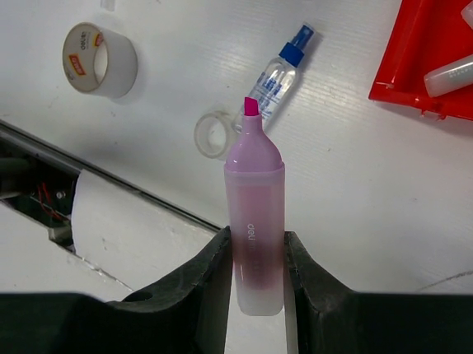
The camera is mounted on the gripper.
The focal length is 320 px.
The pink highlighter is roughly 2.3 cm across.
The real-world distance between the red tray at [431, 37] and the beige tape roll at [86, 39] is approximately 41.6 cm.
